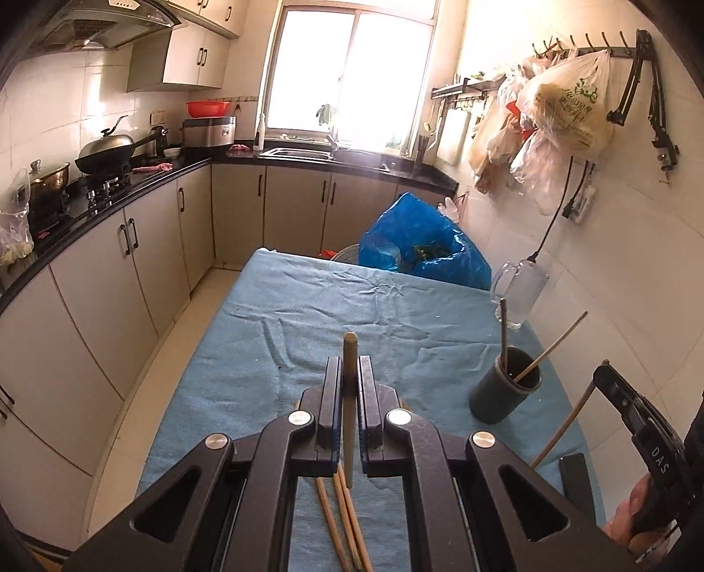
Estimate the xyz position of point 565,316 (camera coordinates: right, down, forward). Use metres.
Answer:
(0.588, 0.060, 0.560)

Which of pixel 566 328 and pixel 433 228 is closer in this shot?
pixel 566 328

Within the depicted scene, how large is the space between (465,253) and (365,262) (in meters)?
0.296

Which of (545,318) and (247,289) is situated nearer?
(247,289)

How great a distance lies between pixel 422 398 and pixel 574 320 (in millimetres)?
512

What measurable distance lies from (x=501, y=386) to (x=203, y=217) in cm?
163.0

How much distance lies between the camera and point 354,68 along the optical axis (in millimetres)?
1455

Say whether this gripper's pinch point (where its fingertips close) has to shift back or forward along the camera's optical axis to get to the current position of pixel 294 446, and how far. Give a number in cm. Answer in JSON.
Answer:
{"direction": "back", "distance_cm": 6.0}

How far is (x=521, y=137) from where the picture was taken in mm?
703

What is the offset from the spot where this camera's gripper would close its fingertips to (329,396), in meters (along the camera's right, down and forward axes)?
(-0.007, 0.002, -0.037)

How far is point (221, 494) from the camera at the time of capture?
51mm

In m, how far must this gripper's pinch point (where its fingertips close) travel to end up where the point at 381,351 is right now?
0.319

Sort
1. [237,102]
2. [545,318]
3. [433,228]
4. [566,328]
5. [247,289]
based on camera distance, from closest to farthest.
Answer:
1. [247,289]
2. [566,328]
3. [545,318]
4. [433,228]
5. [237,102]

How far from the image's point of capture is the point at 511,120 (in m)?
0.669

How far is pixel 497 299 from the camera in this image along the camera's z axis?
1.918 ft

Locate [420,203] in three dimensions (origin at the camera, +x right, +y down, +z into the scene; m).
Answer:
(0.232, -0.293, 0.820)

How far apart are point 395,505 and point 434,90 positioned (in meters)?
2.170

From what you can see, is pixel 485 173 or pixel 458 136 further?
pixel 458 136

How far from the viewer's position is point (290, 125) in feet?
5.708

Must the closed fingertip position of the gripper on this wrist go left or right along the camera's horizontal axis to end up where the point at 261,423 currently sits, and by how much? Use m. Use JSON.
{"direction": "left", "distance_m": 0.109}

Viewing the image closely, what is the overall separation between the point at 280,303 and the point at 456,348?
340mm

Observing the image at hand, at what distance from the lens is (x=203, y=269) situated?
1.549 metres

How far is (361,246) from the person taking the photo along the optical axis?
0.789 meters

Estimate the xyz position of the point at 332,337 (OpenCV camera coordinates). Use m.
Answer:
(-0.027, 0.071, 0.445)

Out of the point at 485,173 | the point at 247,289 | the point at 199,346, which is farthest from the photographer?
the point at 485,173

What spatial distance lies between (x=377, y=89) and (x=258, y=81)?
2.844ft

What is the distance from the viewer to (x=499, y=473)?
0.166 ft
